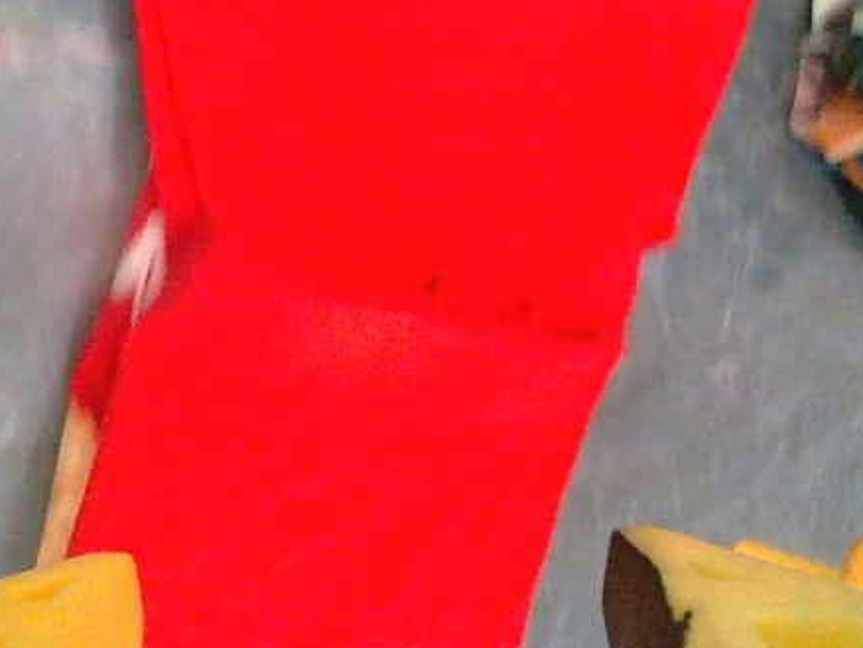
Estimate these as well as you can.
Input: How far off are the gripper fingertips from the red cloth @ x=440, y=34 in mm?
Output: About 192 mm
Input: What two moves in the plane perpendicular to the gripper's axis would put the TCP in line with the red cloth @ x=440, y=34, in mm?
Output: Right 22 mm / up 36 mm
